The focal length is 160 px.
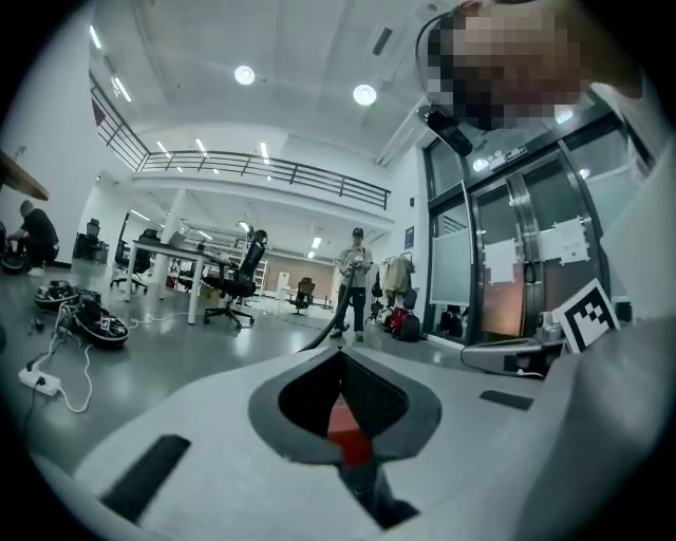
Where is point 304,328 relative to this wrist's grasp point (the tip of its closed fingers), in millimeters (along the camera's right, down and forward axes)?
(-509, 857, 2211)

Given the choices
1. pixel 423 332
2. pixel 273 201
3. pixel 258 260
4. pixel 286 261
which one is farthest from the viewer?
pixel 286 261

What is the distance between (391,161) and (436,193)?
2.139 meters

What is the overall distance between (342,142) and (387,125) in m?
1.397

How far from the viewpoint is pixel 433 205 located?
2877mm

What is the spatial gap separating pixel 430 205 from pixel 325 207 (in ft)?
7.589

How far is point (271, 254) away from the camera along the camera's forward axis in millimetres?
7072

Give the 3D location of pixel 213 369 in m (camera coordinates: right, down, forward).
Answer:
(-0.749, 0.612, 0.724)

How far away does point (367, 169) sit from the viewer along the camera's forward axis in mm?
4296

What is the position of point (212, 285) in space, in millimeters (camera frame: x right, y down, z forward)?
(-1461, 202, 1585)

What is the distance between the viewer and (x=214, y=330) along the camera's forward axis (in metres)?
1.330

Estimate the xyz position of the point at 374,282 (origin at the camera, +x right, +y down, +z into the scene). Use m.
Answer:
(0.931, 0.355, 3.948)

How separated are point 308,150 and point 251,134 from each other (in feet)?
7.264

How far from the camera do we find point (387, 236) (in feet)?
13.766

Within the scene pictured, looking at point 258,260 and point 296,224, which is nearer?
point 258,260

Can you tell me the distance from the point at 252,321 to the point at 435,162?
4925 mm

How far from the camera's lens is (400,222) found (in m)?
3.561

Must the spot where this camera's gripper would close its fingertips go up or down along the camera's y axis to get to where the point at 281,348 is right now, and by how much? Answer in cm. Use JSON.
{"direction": "down", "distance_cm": 69.4}

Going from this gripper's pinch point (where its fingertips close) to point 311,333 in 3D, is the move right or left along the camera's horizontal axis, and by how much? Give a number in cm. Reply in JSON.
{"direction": "left", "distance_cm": 37.5}

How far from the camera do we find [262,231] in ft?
6.230

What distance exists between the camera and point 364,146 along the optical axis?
412.8cm

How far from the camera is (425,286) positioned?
2.784 meters

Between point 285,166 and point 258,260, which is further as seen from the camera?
point 285,166

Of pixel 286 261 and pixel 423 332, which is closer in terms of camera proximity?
pixel 423 332

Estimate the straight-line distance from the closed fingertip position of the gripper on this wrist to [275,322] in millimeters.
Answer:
2502

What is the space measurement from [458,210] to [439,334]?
2.231 metres

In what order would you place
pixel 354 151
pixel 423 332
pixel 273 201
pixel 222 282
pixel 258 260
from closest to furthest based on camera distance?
1. pixel 222 282
2. pixel 258 260
3. pixel 423 332
4. pixel 273 201
5. pixel 354 151
